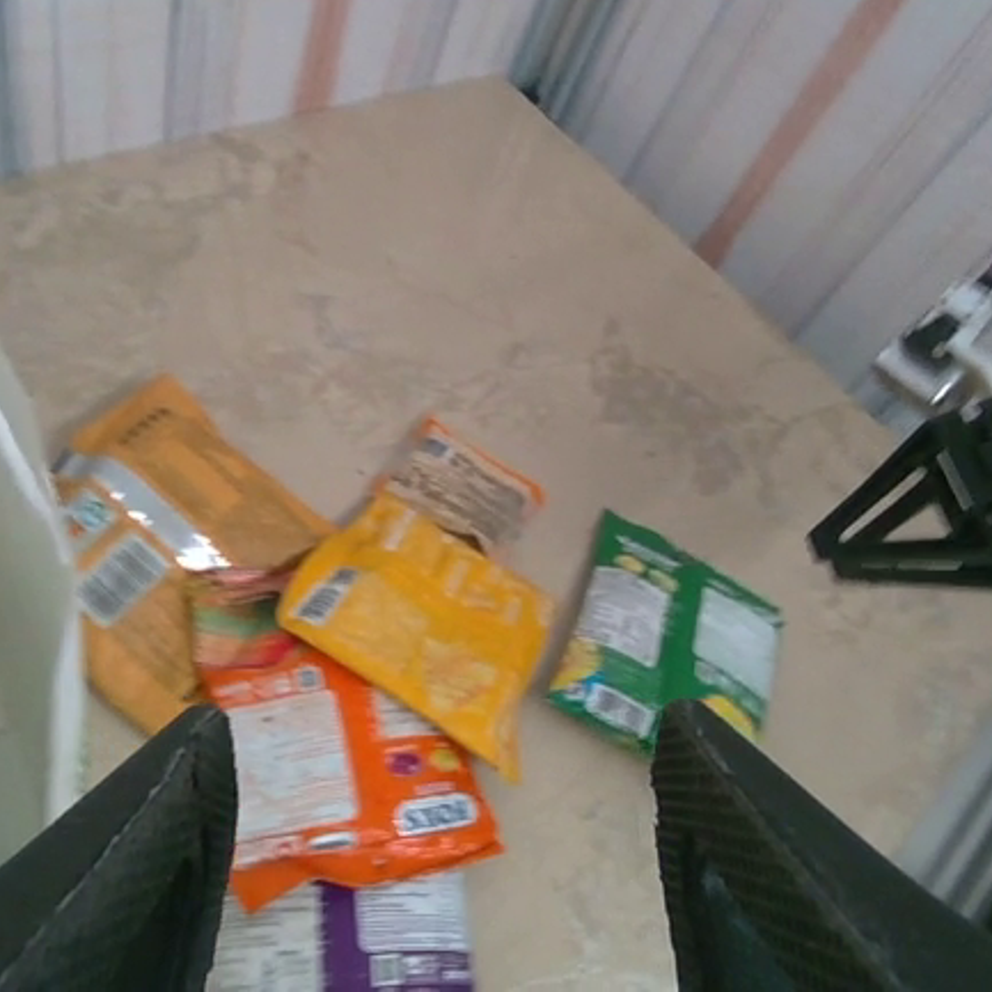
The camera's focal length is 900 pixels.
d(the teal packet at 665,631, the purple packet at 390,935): 24 cm.
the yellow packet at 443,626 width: 13 cm.
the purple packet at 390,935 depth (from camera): 39 cm.
